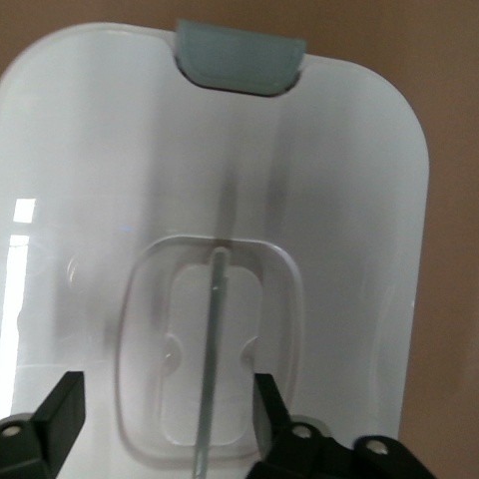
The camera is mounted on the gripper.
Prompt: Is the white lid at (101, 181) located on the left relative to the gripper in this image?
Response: Yes.

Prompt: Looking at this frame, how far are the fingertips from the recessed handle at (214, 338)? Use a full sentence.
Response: The recessed handle at (214, 338) is located 4.9 cm from the end effector's fingertips.

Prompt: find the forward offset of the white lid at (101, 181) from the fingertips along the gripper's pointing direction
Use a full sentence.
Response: Moving straight along its axis, the tool tip reaches the level of the white lid at (101, 181) after 3.3 cm.

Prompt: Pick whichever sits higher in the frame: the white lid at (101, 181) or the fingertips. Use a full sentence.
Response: The white lid at (101, 181) is higher in the frame.

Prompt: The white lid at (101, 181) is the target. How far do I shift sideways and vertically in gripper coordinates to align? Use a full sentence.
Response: The alignment correction needed for the white lid at (101, 181) in the gripper frame is 3.5 cm left and 9.0 cm up.

